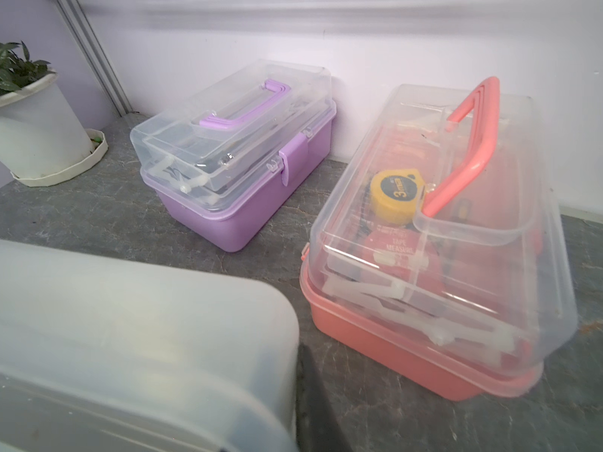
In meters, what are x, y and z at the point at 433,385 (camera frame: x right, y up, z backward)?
(0.100, -0.114, -0.207)

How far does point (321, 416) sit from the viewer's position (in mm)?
65

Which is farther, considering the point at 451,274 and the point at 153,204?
the point at 153,204

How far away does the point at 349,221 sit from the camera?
0.620ft

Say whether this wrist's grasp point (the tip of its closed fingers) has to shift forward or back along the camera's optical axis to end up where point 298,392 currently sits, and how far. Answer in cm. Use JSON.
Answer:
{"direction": "back", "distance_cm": 2.2}

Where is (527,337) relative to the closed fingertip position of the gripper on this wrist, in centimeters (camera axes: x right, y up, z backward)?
(10.9, 0.2, -2.9)

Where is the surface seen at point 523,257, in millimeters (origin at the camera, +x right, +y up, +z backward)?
(120, -16, -149)

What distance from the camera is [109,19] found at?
50.8 centimetres

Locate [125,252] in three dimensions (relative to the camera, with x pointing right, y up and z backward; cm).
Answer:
(-24.0, -3.4, -32.7)

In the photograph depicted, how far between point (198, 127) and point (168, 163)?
0.165 feet

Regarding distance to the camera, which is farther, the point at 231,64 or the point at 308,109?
the point at 231,64

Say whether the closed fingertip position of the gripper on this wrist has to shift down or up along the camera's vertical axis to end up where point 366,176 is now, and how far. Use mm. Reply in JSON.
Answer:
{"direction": "up", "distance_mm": 89}

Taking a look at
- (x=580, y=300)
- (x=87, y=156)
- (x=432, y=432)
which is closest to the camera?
(x=432, y=432)

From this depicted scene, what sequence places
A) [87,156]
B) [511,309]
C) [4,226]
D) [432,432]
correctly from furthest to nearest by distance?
[87,156]
[4,226]
[432,432]
[511,309]

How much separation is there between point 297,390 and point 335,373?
17.2 centimetres

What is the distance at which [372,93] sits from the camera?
365 mm

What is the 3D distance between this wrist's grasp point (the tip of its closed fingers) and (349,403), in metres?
0.154

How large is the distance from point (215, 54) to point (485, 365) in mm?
537

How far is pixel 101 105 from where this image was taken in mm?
587

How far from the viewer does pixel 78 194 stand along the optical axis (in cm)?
41.7

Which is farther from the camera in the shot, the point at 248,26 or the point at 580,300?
the point at 248,26

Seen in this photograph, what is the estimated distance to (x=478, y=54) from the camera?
29.1 centimetres

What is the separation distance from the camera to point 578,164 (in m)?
0.309

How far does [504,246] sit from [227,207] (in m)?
0.219

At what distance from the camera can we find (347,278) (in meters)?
0.176

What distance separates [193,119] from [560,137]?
0.409 metres

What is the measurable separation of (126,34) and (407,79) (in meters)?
0.583
